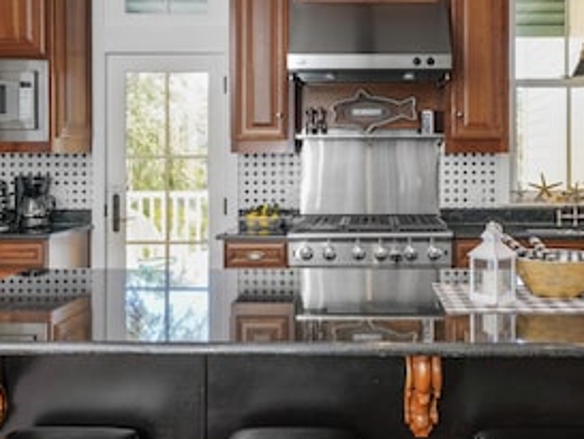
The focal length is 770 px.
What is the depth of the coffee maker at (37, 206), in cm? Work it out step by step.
Opposite edges: (34, 173), (34, 231)
Physical span ≈ 35.4 cm
Span in the image = 231 − 173 = 58 px
Distance from the camera = focal length × physical span / span in the image = 770 × 35.4 / 58 = 470.0 cm
